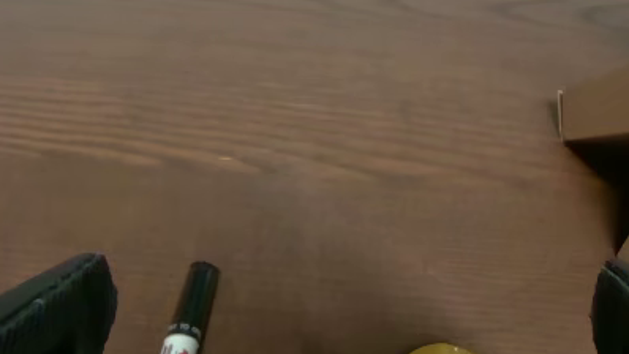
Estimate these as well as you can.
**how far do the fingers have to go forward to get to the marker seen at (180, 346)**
about 8.3 cm

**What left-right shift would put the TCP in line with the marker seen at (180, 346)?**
left 7.3 cm

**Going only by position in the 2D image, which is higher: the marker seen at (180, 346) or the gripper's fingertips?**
the gripper's fingertips

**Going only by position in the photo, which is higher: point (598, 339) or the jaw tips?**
the jaw tips

